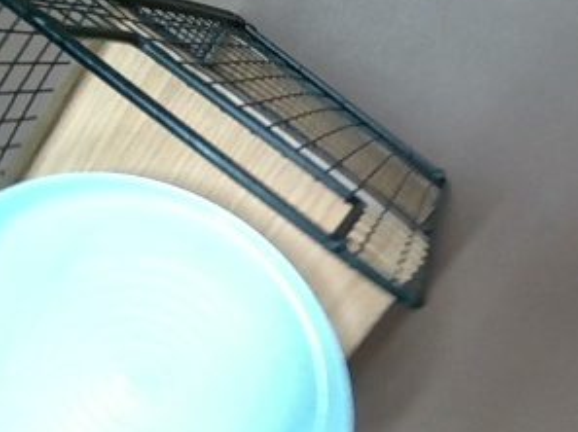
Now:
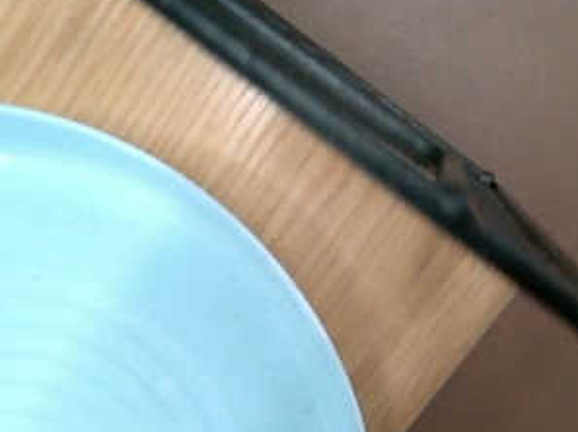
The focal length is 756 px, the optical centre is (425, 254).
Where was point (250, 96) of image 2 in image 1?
[247, 139]
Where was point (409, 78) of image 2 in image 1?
[375, 90]
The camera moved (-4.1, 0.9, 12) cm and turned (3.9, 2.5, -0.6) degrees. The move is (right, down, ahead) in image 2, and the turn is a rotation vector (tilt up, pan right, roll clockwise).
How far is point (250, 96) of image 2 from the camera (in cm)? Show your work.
In image 1: (247, 139)
Lens distortion: small
Corrected for the turn = (247, 139) rotated by (-3.9, -2.5, 0.6) degrees = (214, 188)
Parallax in y = 188 - 96 = 92 px
Pixels from centre = 188 - 254 = -66 px
Depth = (focal length * move down - pixels from centre * move ahead) / parallax = (756 * 0.9 - (-66) * 12) / 92 = (680.4 - (-792)) / 92 = 1472.4 / 92 = 16.0 cm
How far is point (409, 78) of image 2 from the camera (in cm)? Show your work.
In image 1: (375, 90)
Lens distortion: small
Corrected for the turn = (375, 90) rotated by (-3.9, -2.5, 0.6) degrees = (344, 142)
Parallax in x = 344 - 409 = -65 px
Pixels from centre = 344 - 425 = -81 px
Depth = (focal length * move right - pixels from centre * move ahead) / parallax = (756 * (-4.1) - (-81) * 12) / (-65) = (-3099.6 - (-972)) / (-65) = -2127.6 / (-65) = 32.7 cm
